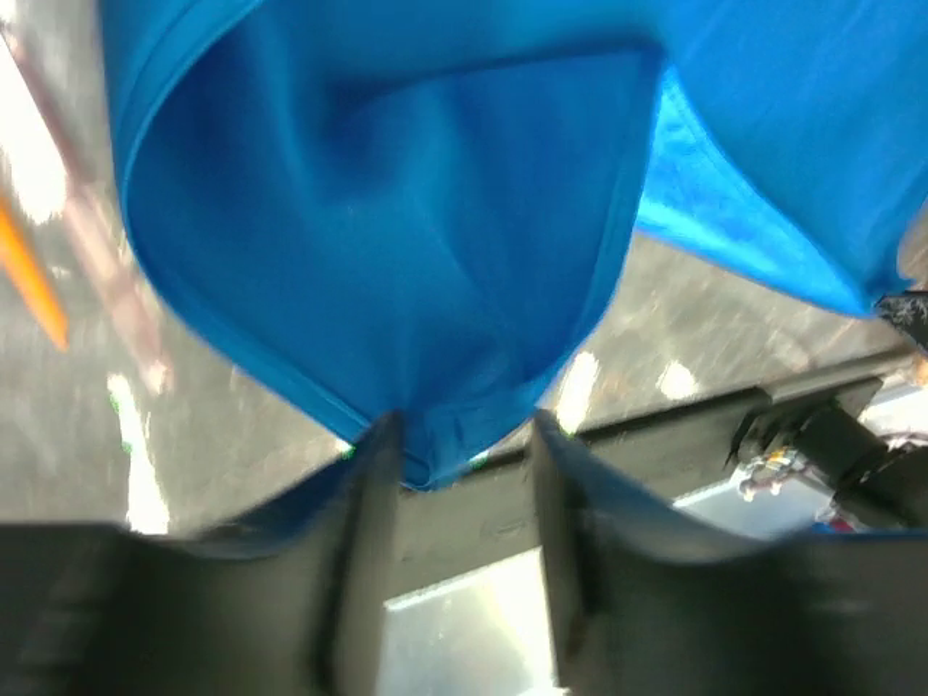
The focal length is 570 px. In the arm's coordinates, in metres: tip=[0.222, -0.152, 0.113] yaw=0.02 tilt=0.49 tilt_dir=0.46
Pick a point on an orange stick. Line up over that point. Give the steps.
Orange stick: pixel (21, 264)
Going straight down, the gripper lands at: (464, 419)
Gap right in the image ≈ -0.104 m
Gap up in the image ≈ 0.022 m
Image right, in the arm's axes = (cos(yaw), sin(yaw)) = (cos(0.02), sin(0.02)) = (1.000, 0.020)
Image up, in the arm's axes = (-sin(yaw), cos(yaw)) = (-0.020, 1.000)
Move = gap right × image right + gap up × image up = -0.104 × (1.000, 0.020) + 0.022 × (-0.020, 1.000) = (-0.104, 0.020) m
New position = tip + move = (0.222, -0.152) + (-0.104, 0.020) = (0.118, -0.132) m
Length of the move = √((-0.104)² + 0.020²) = 0.106 m
Lined up to begin with (within 0.02 m)? 0.106 ≥ 0.02, so no
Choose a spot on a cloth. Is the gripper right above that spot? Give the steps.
Cloth: pixel (379, 196)
Going straight down, the gripper lands at: (464, 419)
Gap right in the image ≈ 0.007 m (measured in the arm's xy plane; from this camera angle, the point appears left of the landing spot)
Gap up in the image ≈ 0.028 m
Image right, in the arm's axes = (cos(yaw), sin(yaw)) = (cos(0.02), sin(0.02)) = (1.000, 0.020)
Image up, in the arm's axes = (-sin(yaw), cos(yaw)) = (-0.020, 1.000)
Move = gap right × image right + gap up × image up = 0.007 × (1.000, 0.020) + 0.028 × (-0.020, 1.000) = (0.006, 0.028) m
New position = tip + move = (0.222, -0.152) + (0.006, 0.028) = (0.228, -0.124) m
Length of the move = √(0.006² + 0.028²) = 0.029 m
Lined up (within 0.02 m)? 0.029 ≥ 0.02, so no
